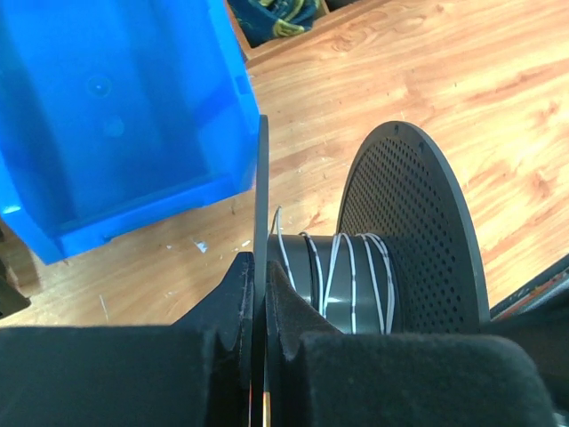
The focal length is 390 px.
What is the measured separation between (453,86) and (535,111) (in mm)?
153

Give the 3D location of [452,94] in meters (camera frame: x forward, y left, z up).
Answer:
(0.467, -0.198, 0.141)

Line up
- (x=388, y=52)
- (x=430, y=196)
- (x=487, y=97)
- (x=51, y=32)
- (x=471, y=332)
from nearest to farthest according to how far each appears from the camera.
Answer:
(x=471, y=332) < (x=430, y=196) < (x=51, y=32) < (x=388, y=52) < (x=487, y=97)

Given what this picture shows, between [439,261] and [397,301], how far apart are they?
3.4cm

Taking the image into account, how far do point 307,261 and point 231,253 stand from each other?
0.623 feet

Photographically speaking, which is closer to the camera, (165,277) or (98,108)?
(98,108)

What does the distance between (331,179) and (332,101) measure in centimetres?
7.8

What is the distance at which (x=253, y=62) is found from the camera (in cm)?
33.6

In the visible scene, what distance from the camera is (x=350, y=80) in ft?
1.32

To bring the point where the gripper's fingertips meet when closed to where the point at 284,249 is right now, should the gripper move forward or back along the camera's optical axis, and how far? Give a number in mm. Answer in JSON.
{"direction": "forward", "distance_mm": 24}

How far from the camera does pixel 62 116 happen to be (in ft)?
0.94

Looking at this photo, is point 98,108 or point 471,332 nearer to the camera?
point 471,332

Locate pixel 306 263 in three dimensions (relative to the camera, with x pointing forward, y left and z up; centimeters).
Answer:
(17.0, -0.9, -2.2)

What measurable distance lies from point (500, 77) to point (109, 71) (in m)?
0.47

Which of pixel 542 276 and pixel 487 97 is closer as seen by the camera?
pixel 487 97

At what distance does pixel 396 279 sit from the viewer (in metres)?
0.17

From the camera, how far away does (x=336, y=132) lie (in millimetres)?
397

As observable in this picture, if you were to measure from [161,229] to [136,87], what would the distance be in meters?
0.12

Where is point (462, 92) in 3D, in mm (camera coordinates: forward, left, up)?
(475, -214, 146)

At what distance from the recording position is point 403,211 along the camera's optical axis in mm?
172

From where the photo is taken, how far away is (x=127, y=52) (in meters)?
0.30

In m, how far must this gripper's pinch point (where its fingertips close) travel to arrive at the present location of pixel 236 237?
0.21

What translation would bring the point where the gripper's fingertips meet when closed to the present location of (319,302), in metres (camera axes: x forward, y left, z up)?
(0.012, -0.024, -0.017)

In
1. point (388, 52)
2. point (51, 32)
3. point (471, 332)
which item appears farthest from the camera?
point (388, 52)

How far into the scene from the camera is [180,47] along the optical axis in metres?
0.28

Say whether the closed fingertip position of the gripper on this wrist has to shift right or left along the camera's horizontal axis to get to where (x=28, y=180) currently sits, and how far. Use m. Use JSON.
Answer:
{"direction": "left", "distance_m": 0.153}

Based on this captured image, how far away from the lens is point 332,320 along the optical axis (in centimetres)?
16.2
